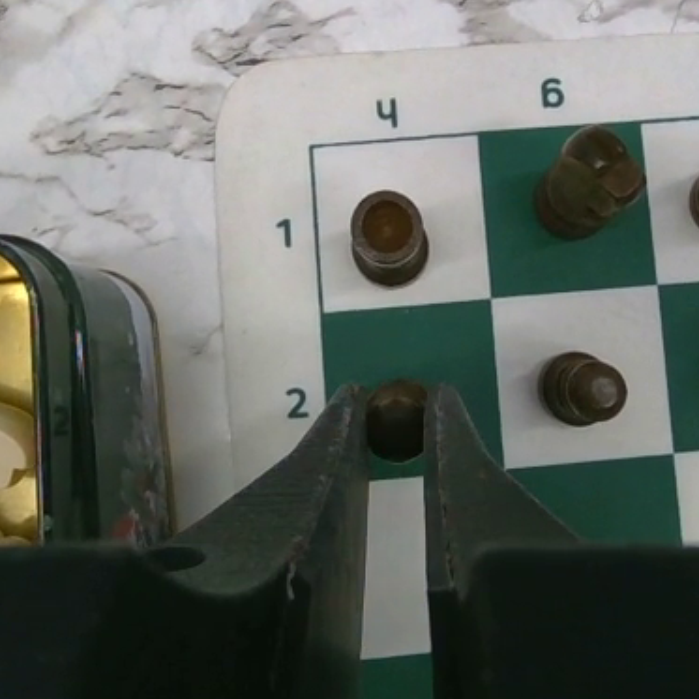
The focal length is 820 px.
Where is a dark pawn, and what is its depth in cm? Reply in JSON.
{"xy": [396, 407], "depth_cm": 15.5}
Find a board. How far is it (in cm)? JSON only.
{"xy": [274, 180], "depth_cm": 18.1}
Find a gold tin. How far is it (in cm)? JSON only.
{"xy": [89, 347], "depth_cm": 13.6}
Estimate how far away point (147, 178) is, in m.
0.181
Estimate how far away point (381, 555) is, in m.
0.174
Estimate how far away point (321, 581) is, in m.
0.070
